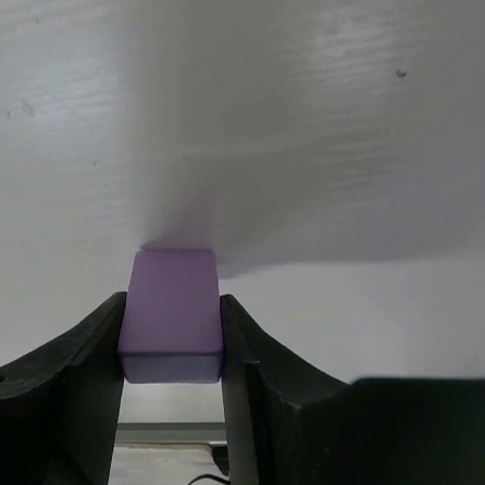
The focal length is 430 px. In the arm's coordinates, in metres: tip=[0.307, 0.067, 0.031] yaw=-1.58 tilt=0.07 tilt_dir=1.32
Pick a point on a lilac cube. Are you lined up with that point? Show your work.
Lilac cube: pixel (169, 305)
Spot straight below the gripper: (173, 301)
Gap right in the picture ≈ 0.000 m
Gap up in the picture ≈ 0.011 m
Picture right, in the arm's axes = (cos(yaw), sin(yaw)) = (cos(-1.58), sin(-1.58)) = (-0.009, -1.000)
Picture up, in the arm's axes = (-sin(yaw), cos(yaw)) = (1.000, -0.009)
Move = gap right × picture right + gap up × picture up = 0.000 × (-0.009, -1.000) + 0.011 × (1.000, -0.009) = (0.011, 0.000) m
Goal = tip + move = (0.307, 0.067) + (0.011, 0.000) = (0.318, 0.067) m
Distance to move = √(0.011² + 0.000²) = 0.011 m
Lined up (within 0.02 m)? 0.011 < 0.02, so yes
